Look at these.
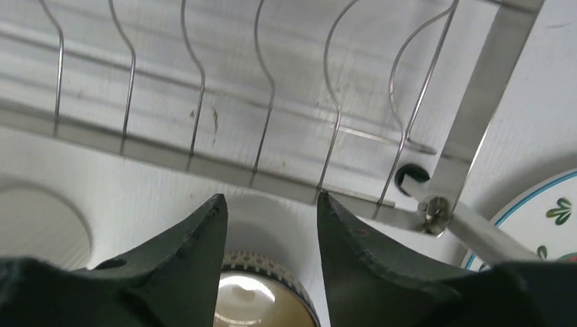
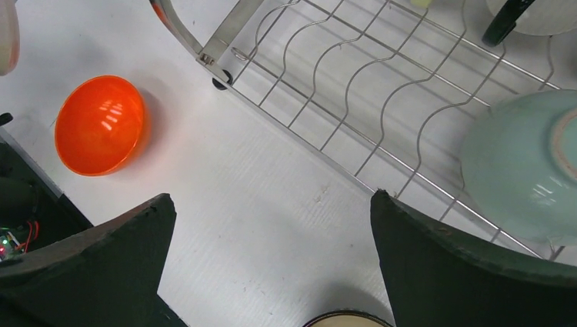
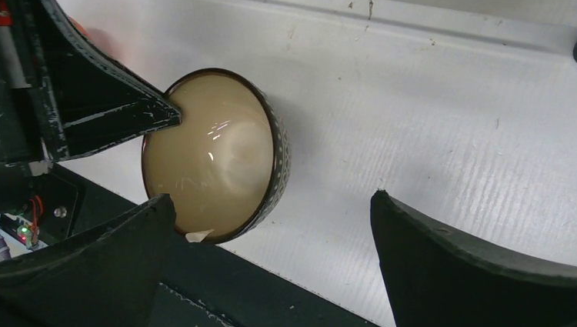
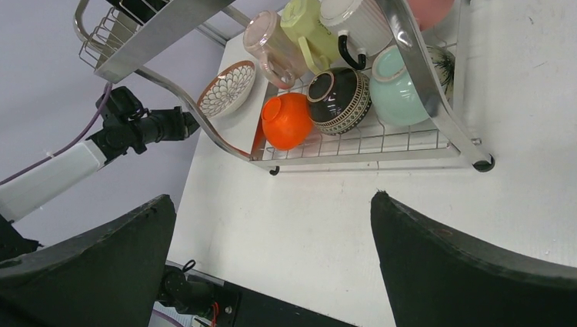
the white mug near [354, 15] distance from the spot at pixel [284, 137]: 8.6 inches
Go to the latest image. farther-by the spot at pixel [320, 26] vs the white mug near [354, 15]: 2.7 inches
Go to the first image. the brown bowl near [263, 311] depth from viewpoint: 10.3 inches
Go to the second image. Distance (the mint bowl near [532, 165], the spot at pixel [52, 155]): 20.0 inches
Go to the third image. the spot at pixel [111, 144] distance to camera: 8.2 inches
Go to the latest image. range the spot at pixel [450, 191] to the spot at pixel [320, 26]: 12.5 inches
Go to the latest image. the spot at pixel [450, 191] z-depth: 16.8 inches
